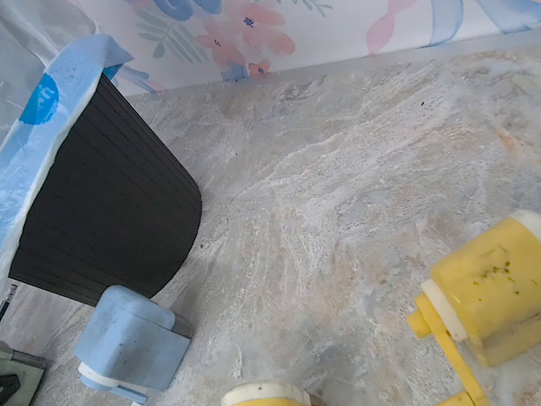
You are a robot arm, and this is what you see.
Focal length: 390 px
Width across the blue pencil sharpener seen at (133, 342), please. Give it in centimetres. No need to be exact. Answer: Somewhere near 9 centimetres.
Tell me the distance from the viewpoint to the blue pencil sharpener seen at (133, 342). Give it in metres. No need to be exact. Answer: Roughly 0.32 metres.
